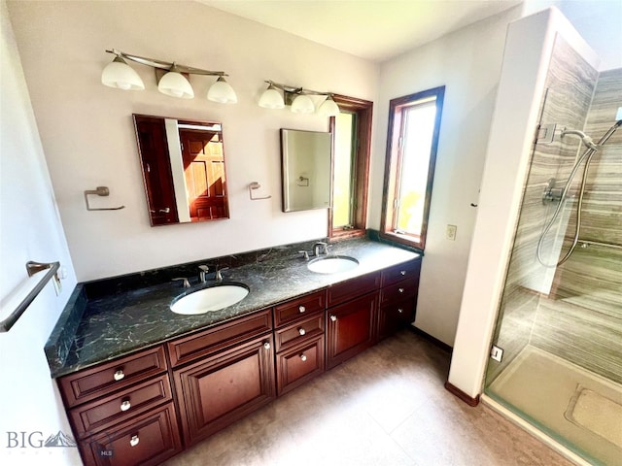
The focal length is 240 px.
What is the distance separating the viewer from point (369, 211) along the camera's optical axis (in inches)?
99.2

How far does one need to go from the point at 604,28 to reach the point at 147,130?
8.92 feet

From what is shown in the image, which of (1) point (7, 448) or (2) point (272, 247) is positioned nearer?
(1) point (7, 448)

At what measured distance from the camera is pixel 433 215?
200 centimetres

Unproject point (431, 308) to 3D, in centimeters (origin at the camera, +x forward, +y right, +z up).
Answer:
(216, 107, -67)

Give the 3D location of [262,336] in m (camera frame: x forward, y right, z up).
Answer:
(1.41, -0.28, -0.60)

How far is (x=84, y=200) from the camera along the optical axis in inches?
50.7

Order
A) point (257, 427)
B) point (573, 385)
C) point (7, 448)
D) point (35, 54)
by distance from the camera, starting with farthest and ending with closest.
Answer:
point (573, 385), point (257, 427), point (35, 54), point (7, 448)

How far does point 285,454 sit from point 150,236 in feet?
4.87

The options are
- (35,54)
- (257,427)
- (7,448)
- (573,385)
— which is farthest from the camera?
(573,385)

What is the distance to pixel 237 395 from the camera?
1.40 metres

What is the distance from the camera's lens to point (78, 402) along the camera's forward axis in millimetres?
987

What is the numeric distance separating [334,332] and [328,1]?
2078mm

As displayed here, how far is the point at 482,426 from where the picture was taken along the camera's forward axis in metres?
1.47

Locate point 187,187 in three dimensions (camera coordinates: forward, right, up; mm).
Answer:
(1512, -776, 283)

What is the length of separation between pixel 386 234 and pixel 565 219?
132 centimetres

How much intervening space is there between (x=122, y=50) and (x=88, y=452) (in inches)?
75.6

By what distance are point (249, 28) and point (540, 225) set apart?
2.34 metres

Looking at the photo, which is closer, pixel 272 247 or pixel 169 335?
pixel 169 335

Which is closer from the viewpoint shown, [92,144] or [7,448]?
[7,448]

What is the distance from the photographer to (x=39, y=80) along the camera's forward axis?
112cm

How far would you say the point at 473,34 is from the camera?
160 centimetres

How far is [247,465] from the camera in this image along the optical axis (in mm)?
1289
